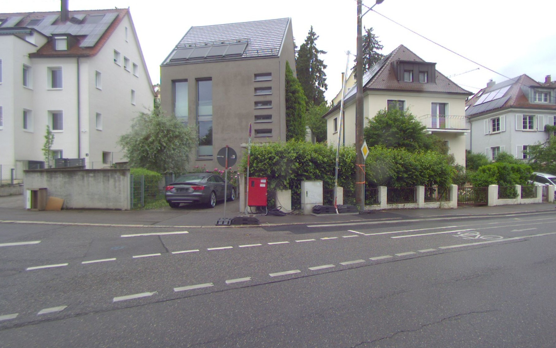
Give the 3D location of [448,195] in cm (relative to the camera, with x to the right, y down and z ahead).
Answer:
(883, 105, 1548)

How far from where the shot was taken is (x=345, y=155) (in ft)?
41.8

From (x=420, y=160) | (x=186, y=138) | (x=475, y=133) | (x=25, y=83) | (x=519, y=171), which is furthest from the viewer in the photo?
(x=475, y=133)

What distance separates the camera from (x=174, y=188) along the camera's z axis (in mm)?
11904

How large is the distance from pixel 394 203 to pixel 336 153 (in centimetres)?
425

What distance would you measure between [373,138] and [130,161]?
13.6m

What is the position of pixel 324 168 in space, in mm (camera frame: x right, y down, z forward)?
(1859, -194, 12221)

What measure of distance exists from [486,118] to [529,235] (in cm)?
3098

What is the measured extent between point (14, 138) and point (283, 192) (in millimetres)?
20844

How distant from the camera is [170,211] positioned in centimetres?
1085

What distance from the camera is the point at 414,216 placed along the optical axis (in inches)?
426

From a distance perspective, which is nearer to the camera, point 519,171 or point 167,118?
point 167,118

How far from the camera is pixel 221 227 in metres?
8.37

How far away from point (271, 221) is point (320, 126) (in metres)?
32.3

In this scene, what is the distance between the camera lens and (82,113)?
22.3m

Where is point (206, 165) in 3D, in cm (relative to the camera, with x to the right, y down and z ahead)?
(-444, -53, 1916)

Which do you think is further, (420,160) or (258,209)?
(420,160)

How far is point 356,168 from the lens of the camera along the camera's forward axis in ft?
40.6

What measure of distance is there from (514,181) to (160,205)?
19894 mm

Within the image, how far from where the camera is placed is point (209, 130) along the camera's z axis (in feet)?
76.3

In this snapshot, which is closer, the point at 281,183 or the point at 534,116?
the point at 281,183

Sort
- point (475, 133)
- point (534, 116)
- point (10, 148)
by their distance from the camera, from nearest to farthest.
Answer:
point (10, 148)
point (534, 116)
point (475, 133)

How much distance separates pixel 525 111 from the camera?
102 ft
